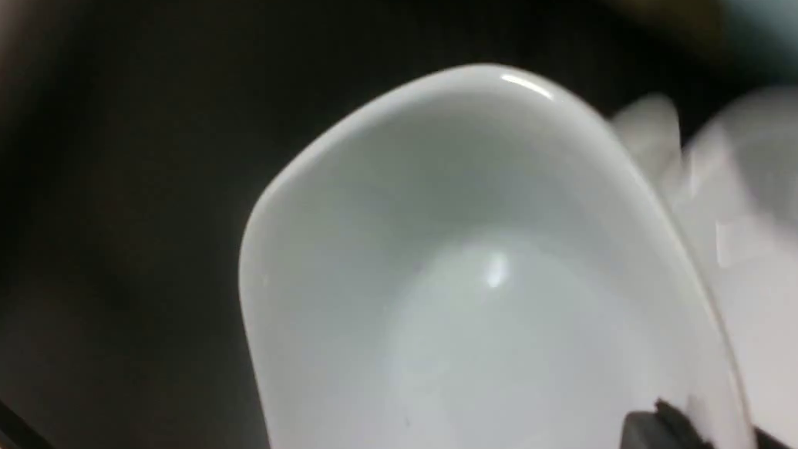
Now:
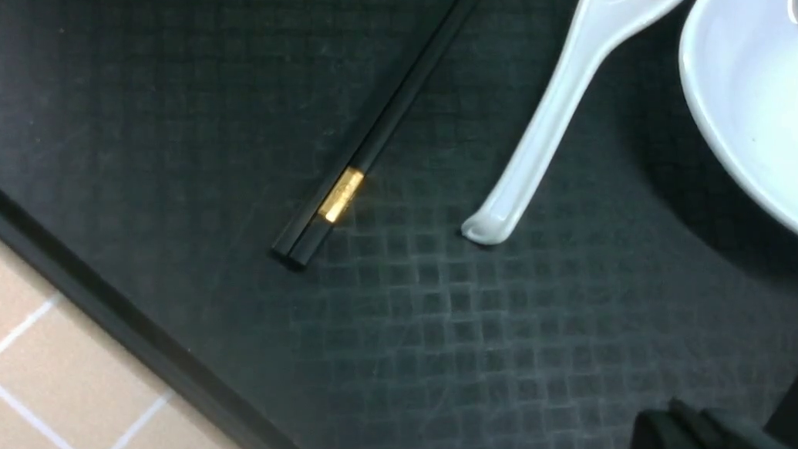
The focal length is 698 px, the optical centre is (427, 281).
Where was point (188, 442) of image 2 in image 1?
out of view
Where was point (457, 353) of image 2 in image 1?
out of view
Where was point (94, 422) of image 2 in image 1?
out of view
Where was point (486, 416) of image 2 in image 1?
out of view
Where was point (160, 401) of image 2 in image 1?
out of view
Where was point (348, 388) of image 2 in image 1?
out of view
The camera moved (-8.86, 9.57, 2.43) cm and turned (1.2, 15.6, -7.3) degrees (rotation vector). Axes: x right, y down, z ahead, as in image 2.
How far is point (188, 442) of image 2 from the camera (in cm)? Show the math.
Same point in image 1: out of view, so can't triangulate
Depth by eye: about 21.9 cm
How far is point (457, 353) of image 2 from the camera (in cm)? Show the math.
Same point in image 1: out of view, so can't triangulate
Depth by eye: about 24.0 cm
